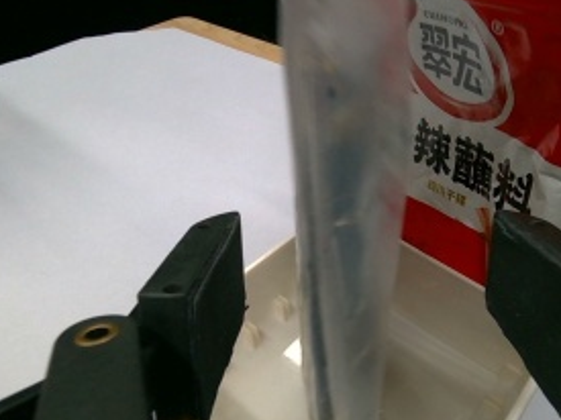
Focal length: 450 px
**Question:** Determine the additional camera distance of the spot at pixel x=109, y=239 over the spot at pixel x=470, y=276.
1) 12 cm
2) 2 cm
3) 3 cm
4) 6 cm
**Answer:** 1) 12 cm

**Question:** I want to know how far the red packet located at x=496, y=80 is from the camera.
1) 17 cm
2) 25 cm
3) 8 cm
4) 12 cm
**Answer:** 1) 17 cm

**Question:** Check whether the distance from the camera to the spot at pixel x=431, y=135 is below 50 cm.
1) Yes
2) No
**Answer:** 1) Yes

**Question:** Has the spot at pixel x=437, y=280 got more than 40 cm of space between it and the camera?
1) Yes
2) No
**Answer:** 2) No

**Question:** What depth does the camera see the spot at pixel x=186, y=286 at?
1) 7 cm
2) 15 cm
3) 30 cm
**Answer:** 1) 7 cm

